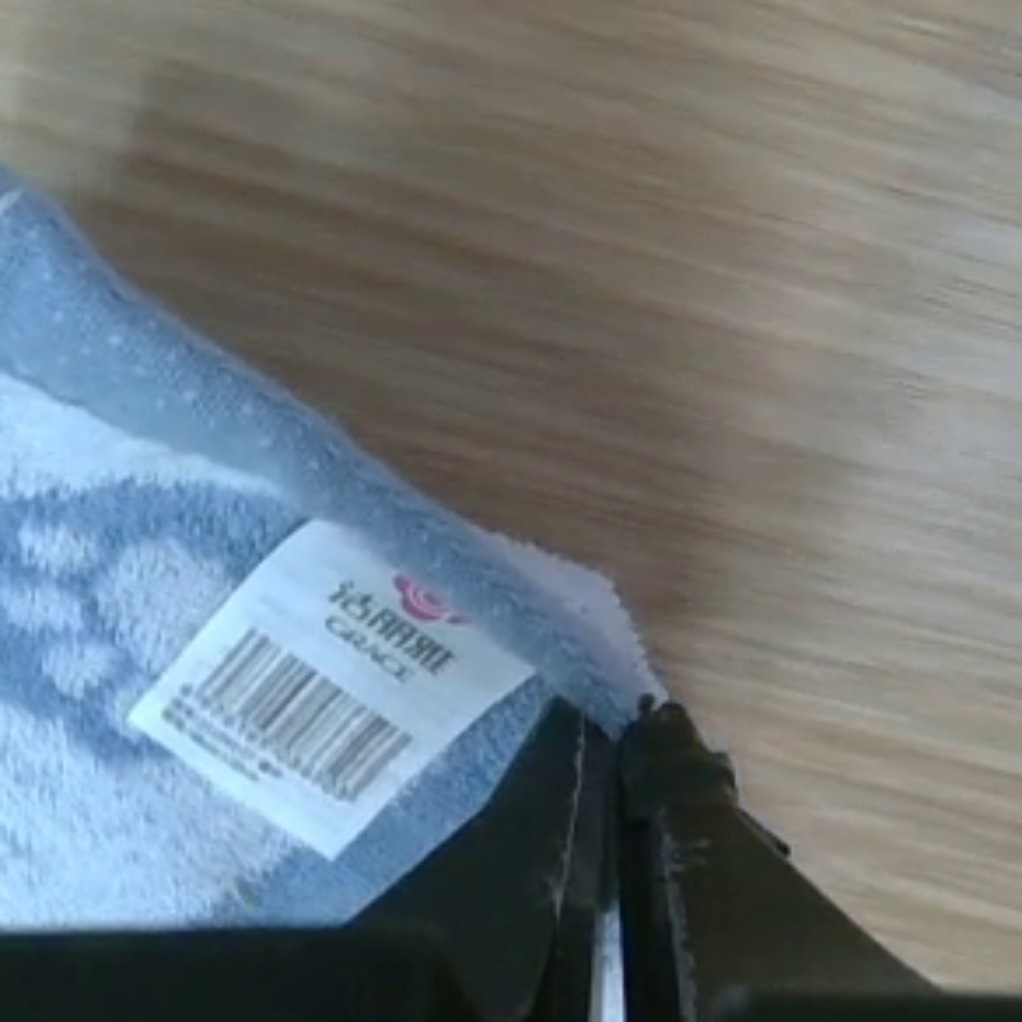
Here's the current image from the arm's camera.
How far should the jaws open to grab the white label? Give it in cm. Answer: 2.7cm
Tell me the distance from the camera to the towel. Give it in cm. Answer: 15.0cm
